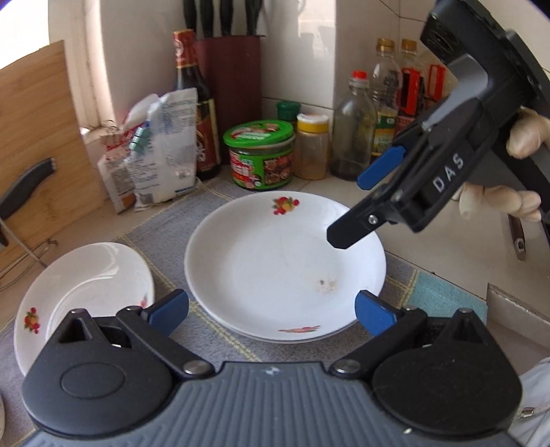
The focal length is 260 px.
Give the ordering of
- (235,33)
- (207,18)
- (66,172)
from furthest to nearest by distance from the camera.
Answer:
(235,33)
(207,18)
(66,172)

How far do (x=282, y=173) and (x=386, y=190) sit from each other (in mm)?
256

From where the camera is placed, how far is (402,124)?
1.393ft

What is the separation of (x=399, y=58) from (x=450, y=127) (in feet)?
1.360

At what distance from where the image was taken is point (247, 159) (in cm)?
33.8

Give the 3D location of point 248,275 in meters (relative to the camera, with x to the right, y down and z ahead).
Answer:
(-0.024, 0.044, 0.248)

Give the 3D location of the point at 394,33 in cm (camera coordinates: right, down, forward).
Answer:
(25.0, -40.5, 36.1)

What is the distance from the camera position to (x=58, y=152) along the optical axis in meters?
0.215

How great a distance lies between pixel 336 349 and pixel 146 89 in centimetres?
45.3

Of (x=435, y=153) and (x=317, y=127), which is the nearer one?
(x=435, y=153)

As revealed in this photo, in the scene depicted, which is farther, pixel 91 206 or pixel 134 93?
pixel 134 93

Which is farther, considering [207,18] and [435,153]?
[207,18]

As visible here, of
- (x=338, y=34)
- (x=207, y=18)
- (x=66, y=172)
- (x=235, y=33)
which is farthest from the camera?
(x=235, y=33)

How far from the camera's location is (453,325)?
71 millimetres

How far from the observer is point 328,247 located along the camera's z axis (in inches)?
10.41

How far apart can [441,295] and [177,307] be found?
0.813ft

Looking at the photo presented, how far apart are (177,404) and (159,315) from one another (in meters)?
0.061

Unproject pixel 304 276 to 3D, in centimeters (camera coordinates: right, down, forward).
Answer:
(3.0, 4.3, 24.1)

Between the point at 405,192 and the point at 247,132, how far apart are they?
0.994 ft

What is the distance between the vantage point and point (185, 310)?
12.7 cm

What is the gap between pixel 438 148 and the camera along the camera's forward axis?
0.096 m

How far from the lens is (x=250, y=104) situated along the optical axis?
0.403 m

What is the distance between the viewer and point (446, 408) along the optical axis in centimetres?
3.7
